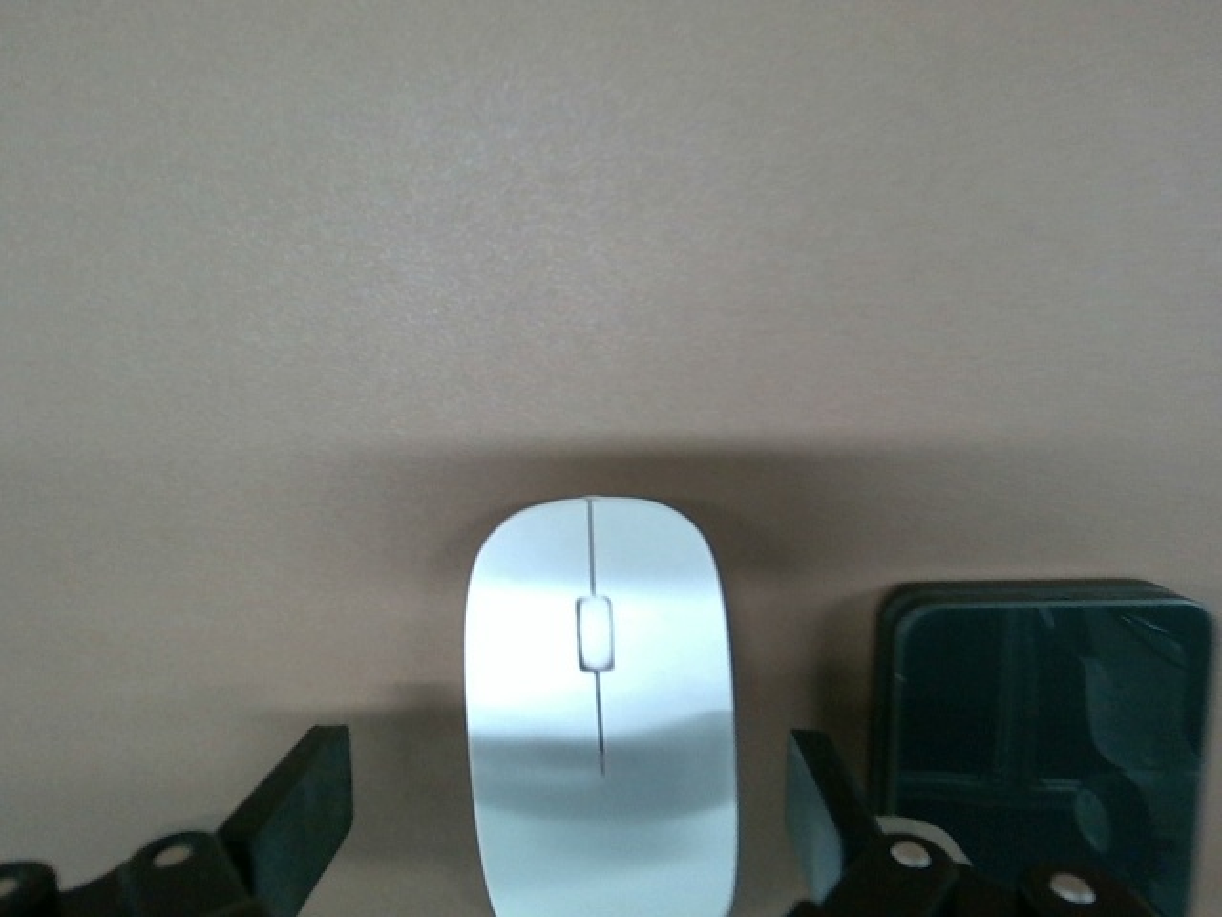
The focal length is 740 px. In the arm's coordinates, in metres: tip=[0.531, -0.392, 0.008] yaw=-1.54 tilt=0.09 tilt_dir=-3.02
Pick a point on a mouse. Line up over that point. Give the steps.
Mouse: at (600, 707)
Going straight down, the gripper lands at: (570, 746)
Error right in the picture ≈ 0.006 m
Error up in the picture ≈ 0.014 m
Picture right, in the arm's axes = (cos(yaw), sin(yaw)) = (cos(-1.54), sin(-1.54)) = (0.031, -1.000)
Picture up, in the arm's axes = (-sin(yaw), cos(yaw)) = (1.000, 0.031)
Move = error right · picture right + error up · picture up = 0.006 · (0.031, -1.000) + 0.014 · (1.000, 0.031) = (0.014, -0.006) m
New position = tip + move = (0.531, -0.392) + (0.014, -0.006) = (0.545, -0.398) m
Distance to move = √(0.014² + (-0.006)²) = 0.015 m
Already lined up (within 0.02 m)? 0.015 < 0.02, so yes
